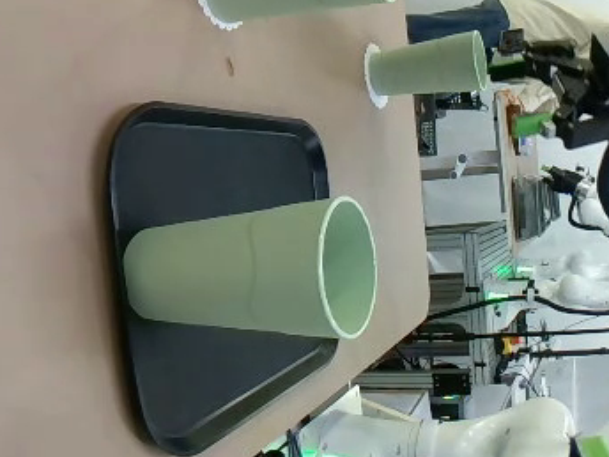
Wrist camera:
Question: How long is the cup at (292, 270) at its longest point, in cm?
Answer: around 16.8 centimeters

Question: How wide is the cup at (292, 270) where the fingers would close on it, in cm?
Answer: around 7.1 centimeters

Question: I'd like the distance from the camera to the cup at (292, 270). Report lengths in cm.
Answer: around 35.3 centimeters

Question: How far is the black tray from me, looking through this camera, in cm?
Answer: around 49.4 centimeters

